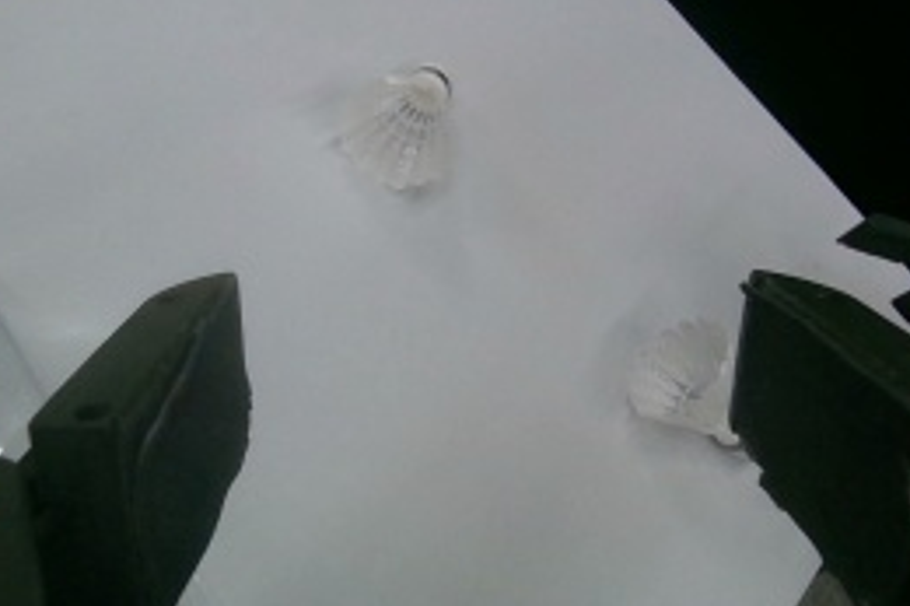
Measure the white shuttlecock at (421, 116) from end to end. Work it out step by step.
Actual size ≈ 6.8 cm
Edges: (375, 176), (448, 82)
Size in pixels = √((448 - 375)² + (176 - 82)²) = 119 px
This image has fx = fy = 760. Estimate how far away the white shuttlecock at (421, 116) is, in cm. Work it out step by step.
Distance = focal length × actual size / size in pixels = 760 × 6.8 / 119 = 43.4 cm
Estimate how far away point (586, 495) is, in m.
0.379
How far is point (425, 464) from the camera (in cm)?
35.3
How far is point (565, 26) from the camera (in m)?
0.527
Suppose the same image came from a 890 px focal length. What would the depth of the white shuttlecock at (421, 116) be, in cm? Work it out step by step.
Distance = focal length × actual size / size in pixels = 890 × 6.8 / 119 = 50.9 cm
